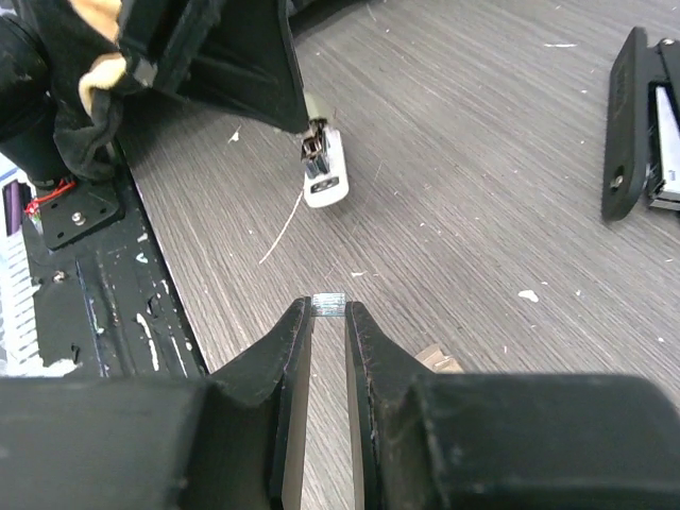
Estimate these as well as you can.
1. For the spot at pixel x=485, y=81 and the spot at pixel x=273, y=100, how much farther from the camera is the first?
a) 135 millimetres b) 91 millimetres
a)
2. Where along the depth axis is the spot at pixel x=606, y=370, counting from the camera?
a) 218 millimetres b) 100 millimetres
a)
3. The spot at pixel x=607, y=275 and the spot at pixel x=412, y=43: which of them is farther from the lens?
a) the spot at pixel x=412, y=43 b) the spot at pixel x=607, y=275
a)
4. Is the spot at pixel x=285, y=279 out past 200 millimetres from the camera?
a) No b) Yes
b)
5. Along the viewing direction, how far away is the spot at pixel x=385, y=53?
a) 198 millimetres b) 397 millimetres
b)
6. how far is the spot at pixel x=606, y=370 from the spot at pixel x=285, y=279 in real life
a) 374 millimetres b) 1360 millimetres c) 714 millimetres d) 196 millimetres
d)
